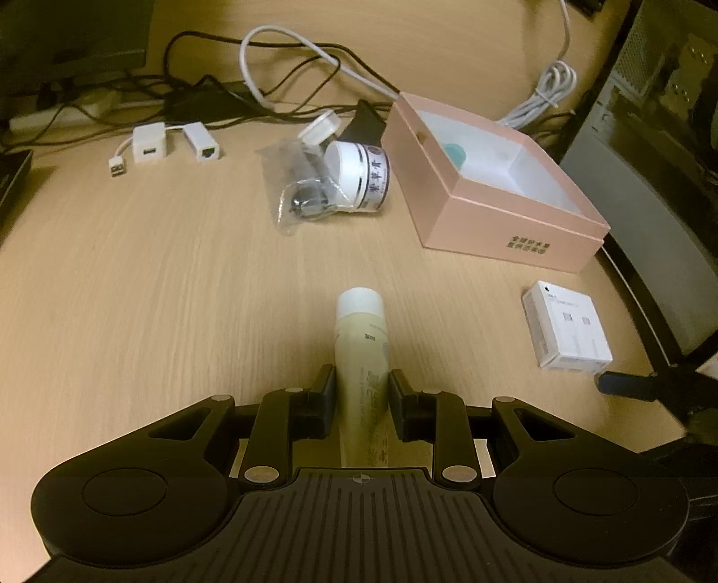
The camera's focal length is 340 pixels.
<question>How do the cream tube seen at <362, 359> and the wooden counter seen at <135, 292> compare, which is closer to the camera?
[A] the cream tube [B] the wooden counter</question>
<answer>A</answer>
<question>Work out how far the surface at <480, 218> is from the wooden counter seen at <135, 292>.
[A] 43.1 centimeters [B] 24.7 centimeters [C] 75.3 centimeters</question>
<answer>B</answer>
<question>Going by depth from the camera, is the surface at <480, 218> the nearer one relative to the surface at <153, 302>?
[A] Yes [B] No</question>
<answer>B</answer>
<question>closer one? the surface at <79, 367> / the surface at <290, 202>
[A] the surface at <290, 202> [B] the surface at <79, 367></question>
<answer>B</answer>
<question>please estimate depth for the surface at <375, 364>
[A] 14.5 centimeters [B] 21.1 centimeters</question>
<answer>A</answer>
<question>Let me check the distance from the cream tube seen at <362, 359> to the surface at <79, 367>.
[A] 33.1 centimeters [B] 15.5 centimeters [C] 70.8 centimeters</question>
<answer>B</answer>
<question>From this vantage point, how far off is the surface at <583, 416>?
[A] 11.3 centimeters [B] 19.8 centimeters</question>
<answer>B</answer>
